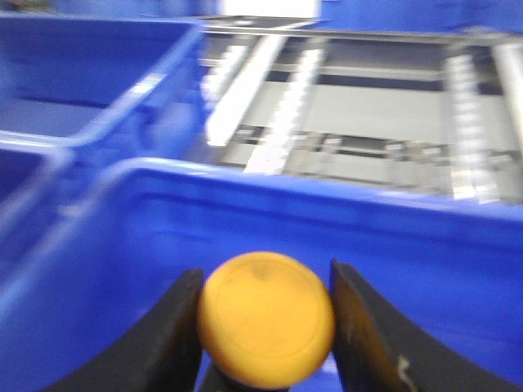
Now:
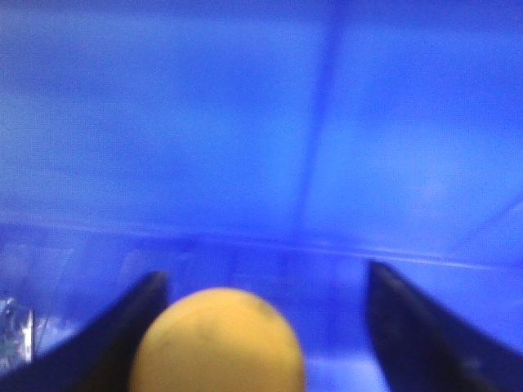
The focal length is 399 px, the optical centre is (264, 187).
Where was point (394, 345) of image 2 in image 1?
on the gripper
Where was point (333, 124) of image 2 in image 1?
[454, 269]
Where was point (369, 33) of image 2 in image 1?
[466, 249]
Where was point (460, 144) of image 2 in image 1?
[494, 279]
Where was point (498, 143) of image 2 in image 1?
[505, 280]
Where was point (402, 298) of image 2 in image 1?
on the gripper
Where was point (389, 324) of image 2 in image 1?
on the gripper
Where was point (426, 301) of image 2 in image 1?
on the gripper
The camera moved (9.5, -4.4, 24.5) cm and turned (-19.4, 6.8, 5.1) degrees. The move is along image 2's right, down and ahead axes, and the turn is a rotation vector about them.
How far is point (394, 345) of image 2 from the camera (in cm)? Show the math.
In image 1: it moves with the camera, so can't triangulate
Depth ~ 10.5 cm
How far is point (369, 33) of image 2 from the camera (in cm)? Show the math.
In image 1: (466, 249)
Lens distortion: small
Corrected for the turn = (466, 249) rotated by (19.4, -6.8, -5.1) degrees = (410, 97)
Parallax in y = 97 - 33 = 64 px
Pixels from centre = 97 - 187 = -90 px
Depth = (focal length * move down - pixels from centre * move ahead) / parallax = (399 * (-4.4) - (-90) * 24.5) / 64 = (-1755.6 - (-2205)) / 64 = 449.4 / 64 = 7.0 cm
